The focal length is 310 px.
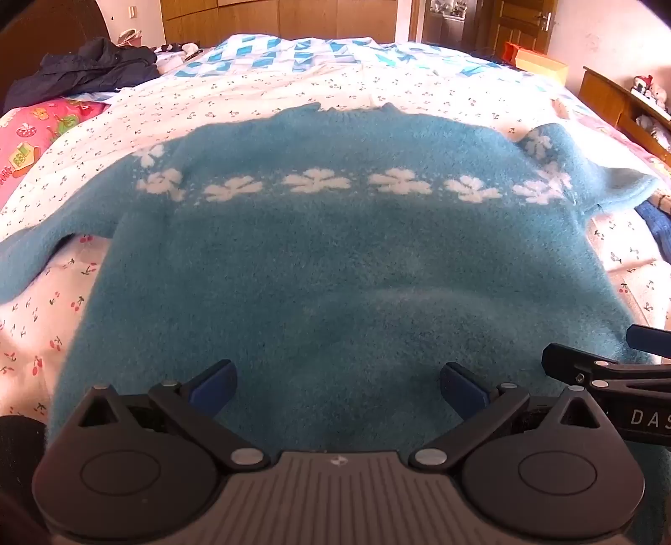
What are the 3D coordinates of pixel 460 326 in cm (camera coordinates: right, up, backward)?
(6.5, -1.9, -15.8)

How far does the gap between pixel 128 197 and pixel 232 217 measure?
11.3 centimetres

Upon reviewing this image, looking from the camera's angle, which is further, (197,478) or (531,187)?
(531,187)

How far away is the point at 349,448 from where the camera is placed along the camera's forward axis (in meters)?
0.123

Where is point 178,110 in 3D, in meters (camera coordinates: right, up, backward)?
(-0.272, 0.308, -0.415)

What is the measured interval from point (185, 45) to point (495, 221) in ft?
4.210

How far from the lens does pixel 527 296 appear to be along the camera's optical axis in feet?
0.618

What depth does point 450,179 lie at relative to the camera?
26.7cm

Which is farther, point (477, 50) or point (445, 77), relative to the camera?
point (477, 50)

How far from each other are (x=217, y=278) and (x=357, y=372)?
0.106 meters

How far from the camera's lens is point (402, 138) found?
310 mm

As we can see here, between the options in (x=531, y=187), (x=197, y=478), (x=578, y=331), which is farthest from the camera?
(x=531, y=187)

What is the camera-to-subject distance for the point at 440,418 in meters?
0.131

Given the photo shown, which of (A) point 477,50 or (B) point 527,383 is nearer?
(B) point 527,383

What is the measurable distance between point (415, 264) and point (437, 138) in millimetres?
202

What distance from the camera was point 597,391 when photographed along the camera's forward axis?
8.9cm

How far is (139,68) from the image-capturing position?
21.57 inches

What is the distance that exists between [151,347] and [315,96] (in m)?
0.430

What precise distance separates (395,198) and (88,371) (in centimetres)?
24.8

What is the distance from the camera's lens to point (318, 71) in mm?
530

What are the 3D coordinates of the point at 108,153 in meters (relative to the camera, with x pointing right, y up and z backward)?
(-0.316, 0.191, -0.314)

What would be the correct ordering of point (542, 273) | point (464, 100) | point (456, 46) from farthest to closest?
1. point (456, 46)
2. point (464, 100)
3. point (542, 273)

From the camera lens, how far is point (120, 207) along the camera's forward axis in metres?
0.215
